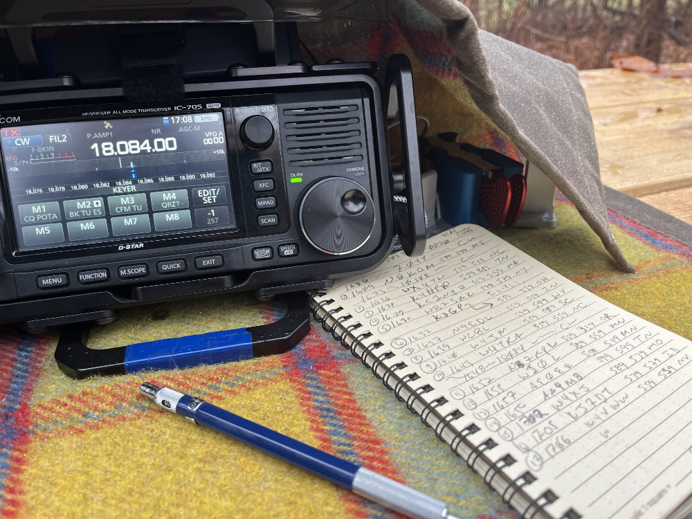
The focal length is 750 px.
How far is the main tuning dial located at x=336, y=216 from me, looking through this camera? Its depth is about 0.299 m.
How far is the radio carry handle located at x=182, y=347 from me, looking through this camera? Its depth is about 0.281 m.
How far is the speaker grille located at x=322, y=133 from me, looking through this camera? Its depth is about 0.302 m.
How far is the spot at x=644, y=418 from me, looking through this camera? Its depth is about 0.245 m.
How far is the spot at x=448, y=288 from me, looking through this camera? Its depth is about 0.314 m.
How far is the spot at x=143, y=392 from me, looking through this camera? Its depth is about 0.263 m.
